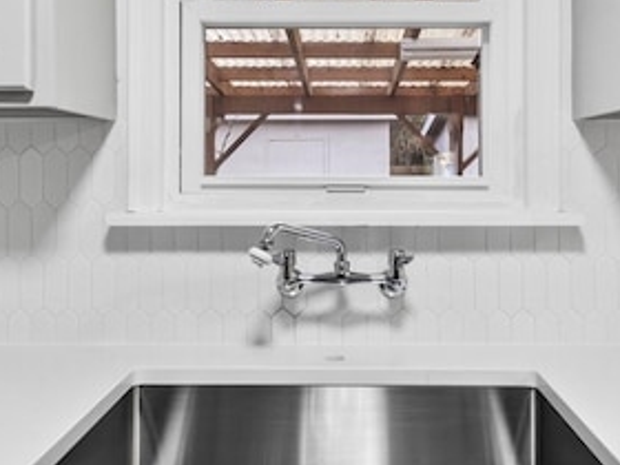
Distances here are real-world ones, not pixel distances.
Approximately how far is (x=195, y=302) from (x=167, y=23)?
0.53 metres

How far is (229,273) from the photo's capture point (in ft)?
5.32

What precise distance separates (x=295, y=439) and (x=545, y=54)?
83 centimetres

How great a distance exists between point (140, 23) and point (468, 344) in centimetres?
86

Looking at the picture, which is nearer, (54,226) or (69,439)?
(69,439)

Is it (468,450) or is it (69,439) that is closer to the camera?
(69,439)

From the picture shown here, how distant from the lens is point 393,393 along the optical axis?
146 centimetres

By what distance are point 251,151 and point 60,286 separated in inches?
17.3

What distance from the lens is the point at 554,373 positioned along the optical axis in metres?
1.42

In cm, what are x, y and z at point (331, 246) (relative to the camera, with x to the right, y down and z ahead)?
(4, 2, 157)

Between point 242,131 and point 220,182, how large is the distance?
0.11 m

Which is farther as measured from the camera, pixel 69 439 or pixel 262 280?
pixel 262 280

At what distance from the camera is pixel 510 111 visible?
1605mm

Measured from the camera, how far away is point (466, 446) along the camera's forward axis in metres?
1.46

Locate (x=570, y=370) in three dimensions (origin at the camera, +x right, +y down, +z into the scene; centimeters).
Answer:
(43, 23, 143)

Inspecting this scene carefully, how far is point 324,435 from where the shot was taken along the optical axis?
1475mm

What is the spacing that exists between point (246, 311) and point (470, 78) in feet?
2.05

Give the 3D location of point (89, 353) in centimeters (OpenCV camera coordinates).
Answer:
(-40, 21, 158)

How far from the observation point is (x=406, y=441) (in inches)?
57.8

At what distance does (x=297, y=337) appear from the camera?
162cm

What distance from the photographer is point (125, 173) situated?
1.62 metres
